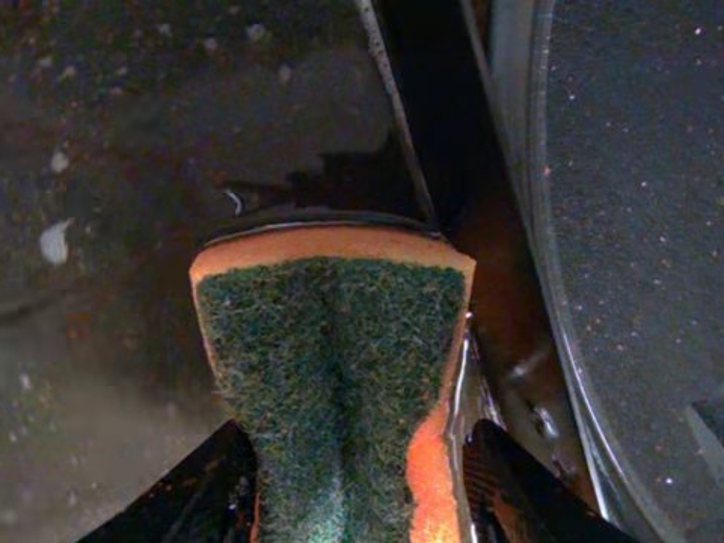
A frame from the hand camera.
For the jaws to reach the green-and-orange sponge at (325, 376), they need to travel 0.6 centimeters left, 1.5 centimeters up and 0.2 centimeters forward.
